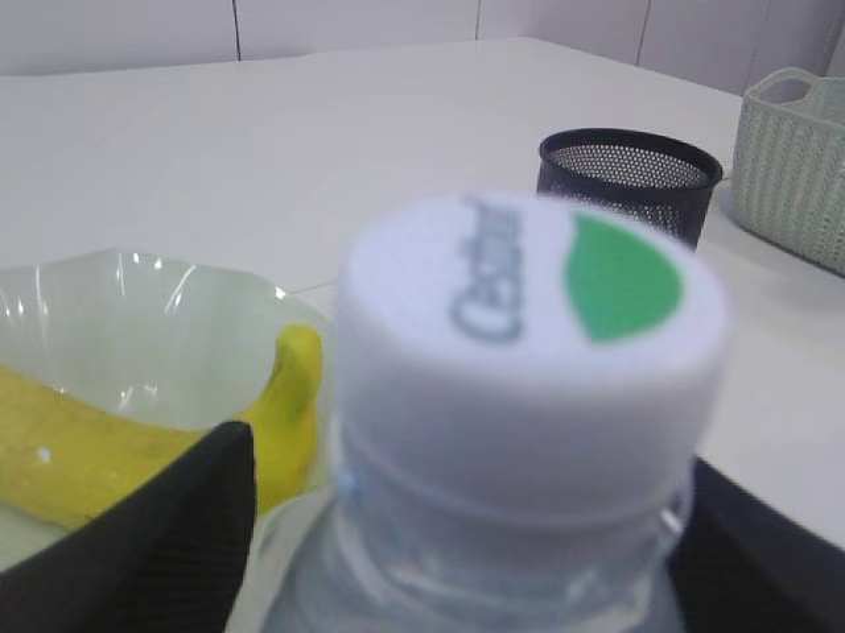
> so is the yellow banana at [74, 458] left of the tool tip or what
yes
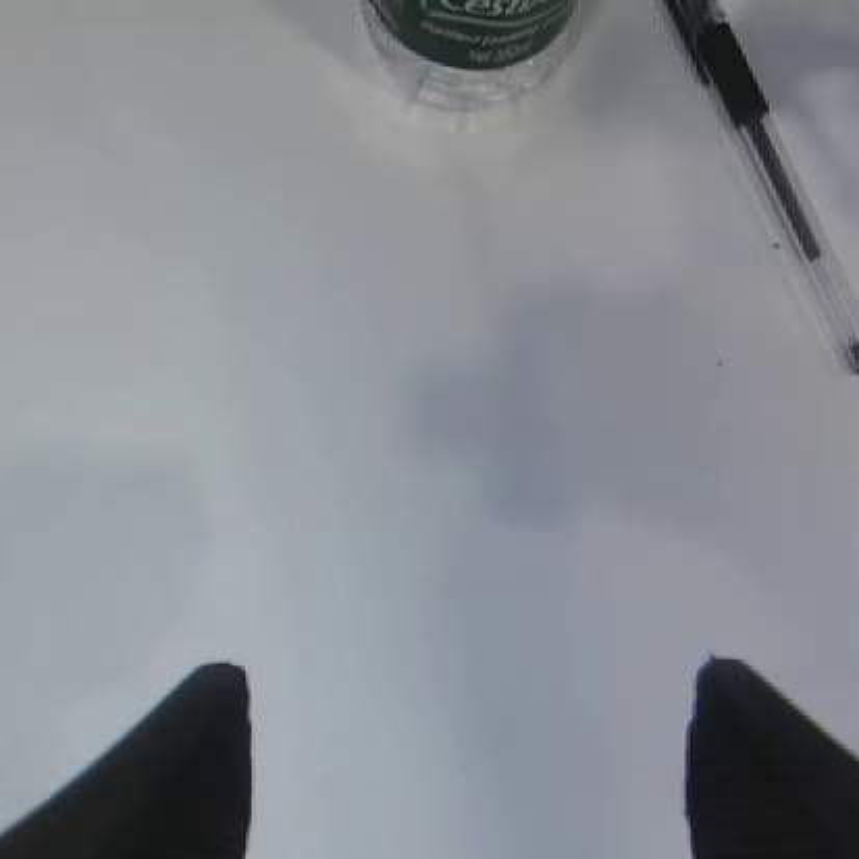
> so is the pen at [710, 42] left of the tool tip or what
no
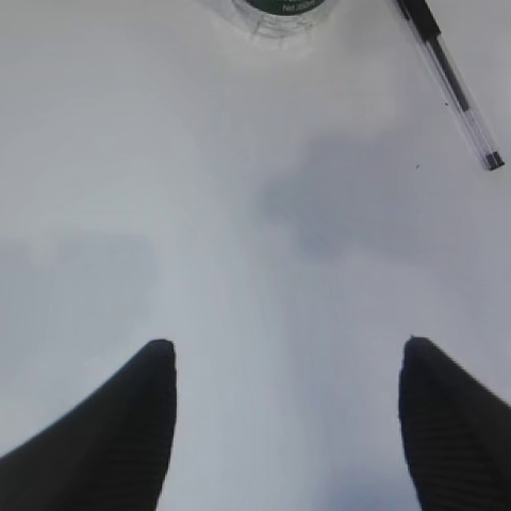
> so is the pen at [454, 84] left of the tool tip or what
no
